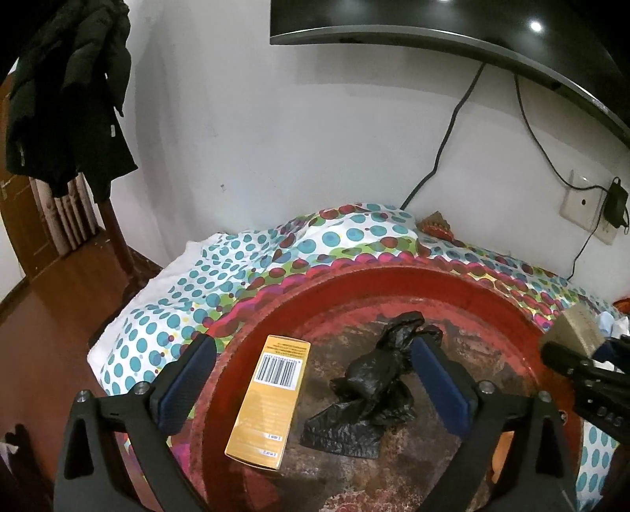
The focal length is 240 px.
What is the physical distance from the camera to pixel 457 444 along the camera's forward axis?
0.414 feet

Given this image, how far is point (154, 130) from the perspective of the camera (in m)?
0.590

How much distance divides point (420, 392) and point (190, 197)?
2.514ft

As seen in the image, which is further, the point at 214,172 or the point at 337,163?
the point at 214,172

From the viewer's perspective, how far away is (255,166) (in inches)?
19.71

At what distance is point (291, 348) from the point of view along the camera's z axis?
14.9 cm

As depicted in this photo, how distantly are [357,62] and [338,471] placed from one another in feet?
1.671

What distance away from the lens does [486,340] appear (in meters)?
0.206

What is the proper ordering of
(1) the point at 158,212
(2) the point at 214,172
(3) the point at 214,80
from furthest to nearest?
(1) the point at 158,212
(2) the point at 214,172
(3) the point at 214,80

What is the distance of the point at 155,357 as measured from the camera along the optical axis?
297 millimetres

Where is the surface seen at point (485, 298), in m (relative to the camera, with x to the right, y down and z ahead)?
(0.189, 0.034, 0.218)

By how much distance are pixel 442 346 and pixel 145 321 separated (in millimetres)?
434

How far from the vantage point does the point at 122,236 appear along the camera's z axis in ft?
2.362

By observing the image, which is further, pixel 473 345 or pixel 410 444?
pixel 473 345

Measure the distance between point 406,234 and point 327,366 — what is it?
22.5 centimetres

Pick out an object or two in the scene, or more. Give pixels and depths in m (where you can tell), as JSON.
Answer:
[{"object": "dark jacket", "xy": [66, 98]}, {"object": "wooden floor", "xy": [43, 315]}, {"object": "flat television", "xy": [452, 28]}, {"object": "wall socket", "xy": [586, 205]}, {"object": "dotted bedcover", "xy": [205, 275], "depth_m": 0.511}, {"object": "worn red tray", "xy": [354, 284], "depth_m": 0.241}]

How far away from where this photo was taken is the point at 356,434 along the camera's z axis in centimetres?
14.2

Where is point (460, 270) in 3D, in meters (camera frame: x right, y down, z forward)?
(0.211, 0.004, 0.304)
